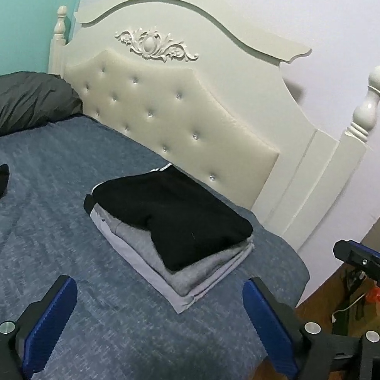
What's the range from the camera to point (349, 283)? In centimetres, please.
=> 127.1 cm.
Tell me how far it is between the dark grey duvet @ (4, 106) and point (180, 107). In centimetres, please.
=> 68.9 cm.
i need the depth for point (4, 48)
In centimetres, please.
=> 77.7 cm.
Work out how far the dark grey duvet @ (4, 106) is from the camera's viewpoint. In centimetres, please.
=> 68.3 cm.
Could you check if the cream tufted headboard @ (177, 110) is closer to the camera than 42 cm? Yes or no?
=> No.
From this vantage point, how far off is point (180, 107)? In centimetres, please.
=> 73.0 cm.
